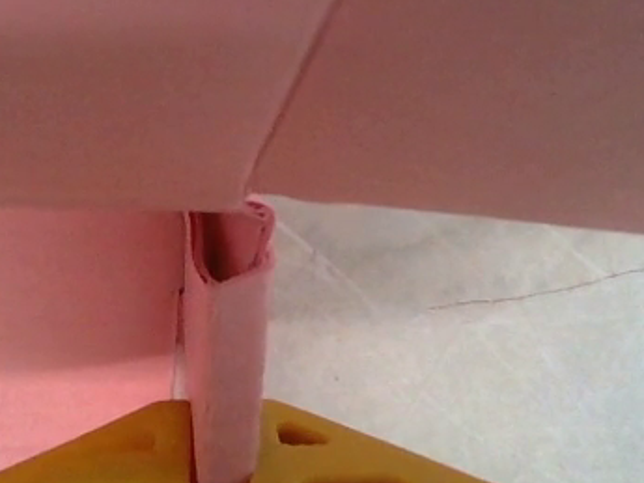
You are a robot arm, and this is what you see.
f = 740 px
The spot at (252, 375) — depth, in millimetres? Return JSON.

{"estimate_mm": 71}

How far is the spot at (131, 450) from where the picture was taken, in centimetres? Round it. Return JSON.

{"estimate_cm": 8}

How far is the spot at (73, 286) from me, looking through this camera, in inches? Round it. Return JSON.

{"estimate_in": 4}

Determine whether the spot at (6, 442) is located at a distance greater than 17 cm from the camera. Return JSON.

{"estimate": false}

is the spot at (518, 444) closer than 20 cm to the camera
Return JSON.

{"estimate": true}

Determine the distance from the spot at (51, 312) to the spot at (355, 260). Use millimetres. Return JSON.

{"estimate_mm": 45}

